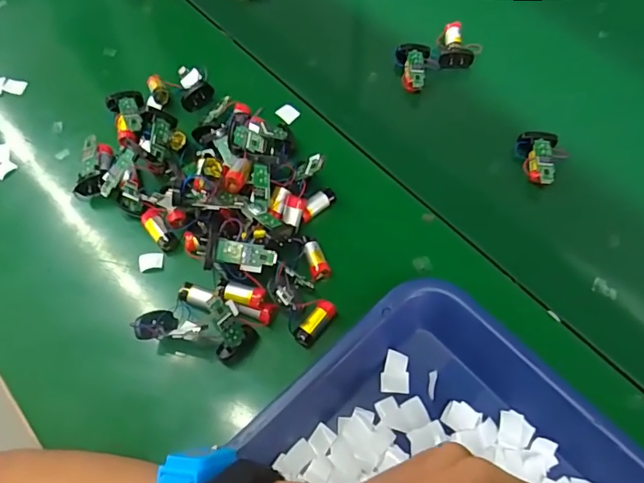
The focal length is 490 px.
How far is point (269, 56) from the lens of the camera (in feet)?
3.98

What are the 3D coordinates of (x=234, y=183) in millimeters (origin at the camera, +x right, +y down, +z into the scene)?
(-69, -45, 385)

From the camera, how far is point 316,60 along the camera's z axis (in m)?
1.18

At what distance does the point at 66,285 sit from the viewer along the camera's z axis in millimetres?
401

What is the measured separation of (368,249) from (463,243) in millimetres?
79

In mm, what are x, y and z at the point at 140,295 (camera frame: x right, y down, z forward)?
(-148, 44, 400)

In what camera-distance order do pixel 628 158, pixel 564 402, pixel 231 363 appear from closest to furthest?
pixel 564 402
pixel 231 363
pixel 628 158

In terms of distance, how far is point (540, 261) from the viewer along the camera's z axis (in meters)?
1.09

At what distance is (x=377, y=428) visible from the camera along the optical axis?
341 mm

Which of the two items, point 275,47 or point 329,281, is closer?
point 329,281

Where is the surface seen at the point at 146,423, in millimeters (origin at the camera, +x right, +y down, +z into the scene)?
(-121, 126, 340)

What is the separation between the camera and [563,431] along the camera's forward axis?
32.8 cm

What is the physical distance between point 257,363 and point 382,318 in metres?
0.10

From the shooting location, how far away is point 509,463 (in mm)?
326

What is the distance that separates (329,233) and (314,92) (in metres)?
0.89

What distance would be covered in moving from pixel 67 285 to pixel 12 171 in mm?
132

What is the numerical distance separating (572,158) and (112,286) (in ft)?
3.09

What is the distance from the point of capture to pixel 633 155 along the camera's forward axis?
2.981ft

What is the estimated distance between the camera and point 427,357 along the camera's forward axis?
0.36m

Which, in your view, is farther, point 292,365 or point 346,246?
point 346,246

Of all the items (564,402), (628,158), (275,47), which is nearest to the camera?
(564,402)

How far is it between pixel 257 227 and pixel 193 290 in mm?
69

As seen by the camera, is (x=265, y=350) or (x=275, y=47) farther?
(x=275, y=47)
